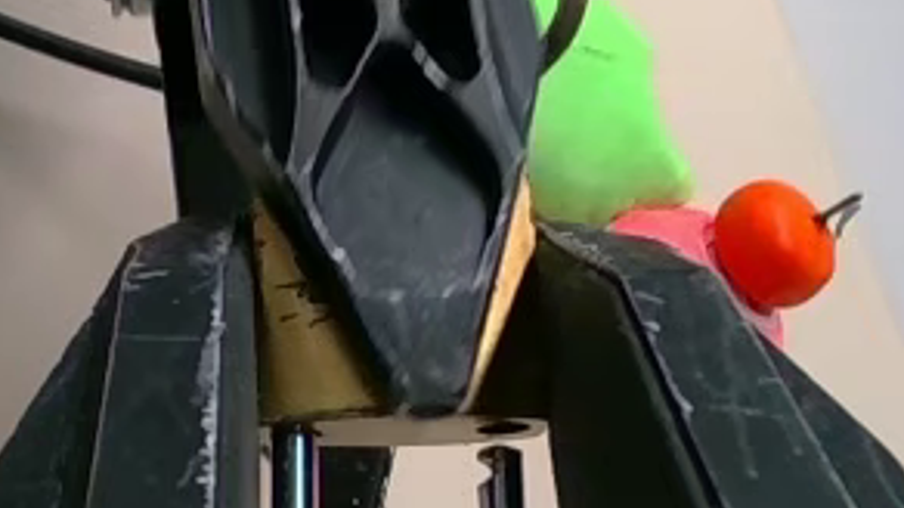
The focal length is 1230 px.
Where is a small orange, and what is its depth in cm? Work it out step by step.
Location: (769, 230)
Edges: (768, 312), (792, 187)
Apparent size = √((792 - 768)² + (312 - 187)²) = 127 px
Actual size ≈ 4.1 cm
Distance = focal length × actual size / apparent size = 1230 × 4.1 / 127 = 39.7 cm
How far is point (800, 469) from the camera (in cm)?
6.8
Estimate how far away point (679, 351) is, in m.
0.08
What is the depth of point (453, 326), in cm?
9.1
